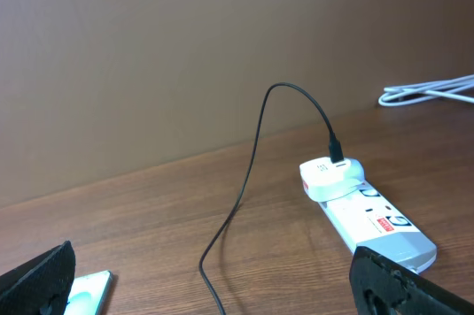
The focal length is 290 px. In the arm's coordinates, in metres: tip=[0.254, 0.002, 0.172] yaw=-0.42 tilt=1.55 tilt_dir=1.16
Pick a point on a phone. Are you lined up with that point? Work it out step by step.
Phone: at (89, 287)
Spot straight below the gripper: below the image
Offset right in the image ≈ -0.212 m
Offset up in the image ≈ 0.178 m
Image right, in the arm's axes = (cos(yaw), sin(yaw)) = (cos(-0.42), sin(-0.42)) = (0.913, -0.408)
Image up, in the arm's axes = (-sin(yaw), cos(yaw)) = (0.408, 0.913)
Move = offset right × image right + offset up × image up = -0.212 × (0.913, -0.408) + 0.178 × (0.408, 0.913) = (-0.121, 0.249) m
Goal = tip + move = (0.254, 0.002) + (-0.121, 0.249) = (0.133, 0.251) m
Distance to move = √((-0.121)² + 0.249²) = 0.277 m
Lined up (within 0.02 m)? 0.277 ≥ 0.02, so no
